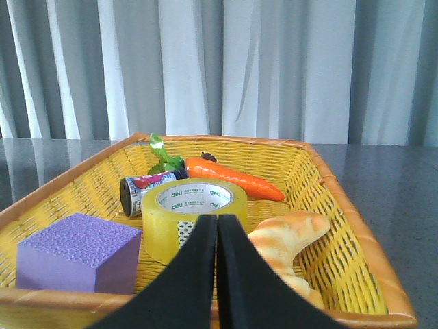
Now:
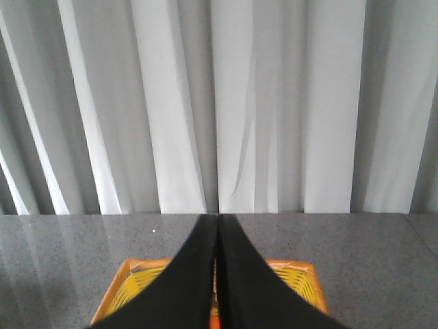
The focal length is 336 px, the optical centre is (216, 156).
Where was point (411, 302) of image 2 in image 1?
[404, 184]
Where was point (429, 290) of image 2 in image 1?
[422, 180]
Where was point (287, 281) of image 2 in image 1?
[284, 155]
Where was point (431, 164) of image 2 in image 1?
[425, 96]
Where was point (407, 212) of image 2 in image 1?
[403, 144]
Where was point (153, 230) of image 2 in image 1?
hidden
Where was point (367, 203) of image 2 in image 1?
[364, 136]
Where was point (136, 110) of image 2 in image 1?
[151, 35]
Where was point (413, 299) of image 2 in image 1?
[406, 183]
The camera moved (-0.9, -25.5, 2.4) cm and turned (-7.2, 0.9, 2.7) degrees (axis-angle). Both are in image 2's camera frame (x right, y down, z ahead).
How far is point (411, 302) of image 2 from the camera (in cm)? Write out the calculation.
In image 1: (404, 184)
Lens distortion: small
Corrected for the turn = (404, 184) rotated by (7.2, -0.9, -2.7) degrees = (397, 133)
Parallax in y = 133 - 302 = -169 px
Pixels from centre = 133 - 156 = -23 px
Depth = (focal length × move down - pixels from centre × move ahead) / parallax = (336 × (-25.5) - (-23) × 2.4) / (-169) = (-8568 - (-55.2)) / (-169) = -8512.8 / (-169) = 50.4 cm
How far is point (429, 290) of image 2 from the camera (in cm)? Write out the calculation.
In image 1: (422, 180)
Lens distortion: small
Corrected for the turn = (422, 180) rotated by (7.2, -0.9, -2.7) degrees = (415, 128)
Parallax in y = 128 - 290 = -162 px
Pixels from centre = 128 - 156 = -28 px
Depth = (focal length × move down - pixels from centre × move ahead) / parallax = (336 × (-25.5) - (-28) × 2.4) / (-162) = (-8568 - (-67.2)) / (-162) = -8500.8 / (-162) = 52.5 cm
